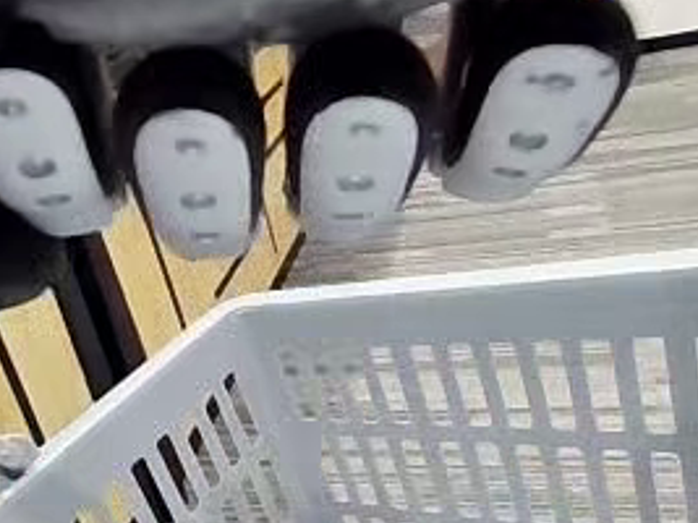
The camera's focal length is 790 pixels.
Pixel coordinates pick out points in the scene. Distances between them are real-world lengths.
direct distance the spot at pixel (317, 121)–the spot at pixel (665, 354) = 20 cm
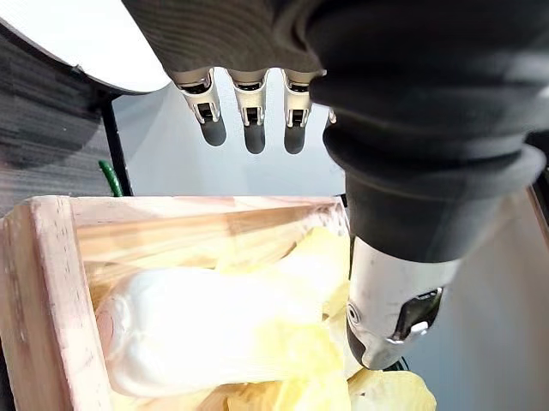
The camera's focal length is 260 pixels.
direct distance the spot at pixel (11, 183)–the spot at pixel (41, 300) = 79 cm
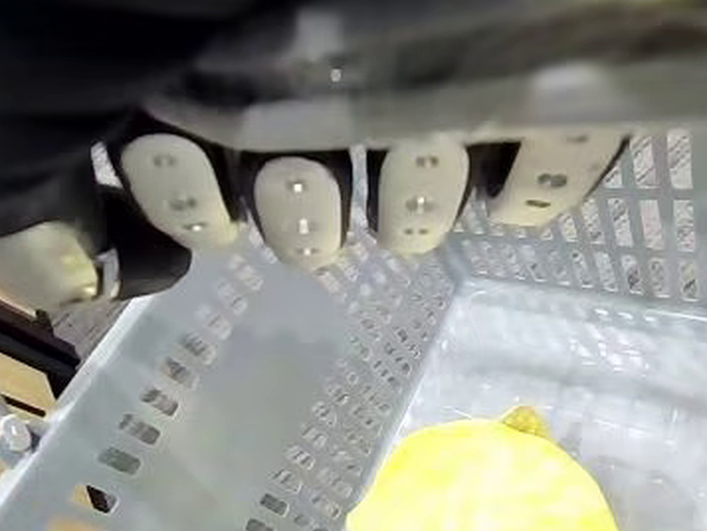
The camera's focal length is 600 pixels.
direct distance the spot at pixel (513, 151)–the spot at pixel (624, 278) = 24 cm
